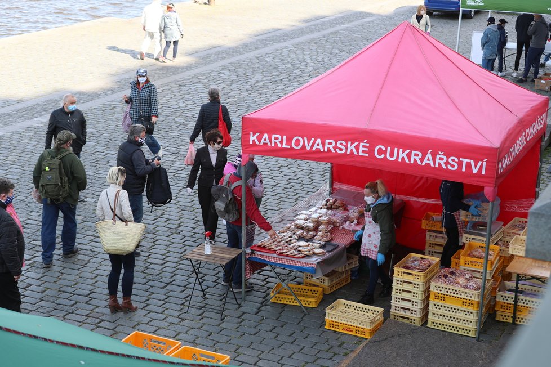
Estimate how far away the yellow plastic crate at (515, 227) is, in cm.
912.5
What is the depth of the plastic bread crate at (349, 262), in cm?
865.6
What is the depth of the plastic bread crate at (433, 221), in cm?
933.6
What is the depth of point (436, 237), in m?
9.125
